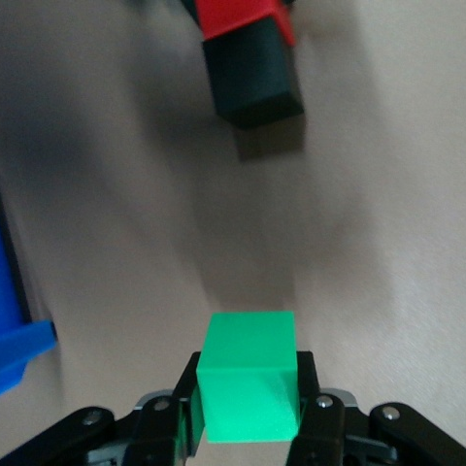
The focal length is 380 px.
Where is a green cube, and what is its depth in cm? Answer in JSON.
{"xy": [249, 374], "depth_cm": 12.5}
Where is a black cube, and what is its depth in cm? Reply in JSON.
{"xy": [255, 83], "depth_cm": 16.5}
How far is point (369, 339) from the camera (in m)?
0.198
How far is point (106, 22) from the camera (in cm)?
21.3
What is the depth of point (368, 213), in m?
0.194
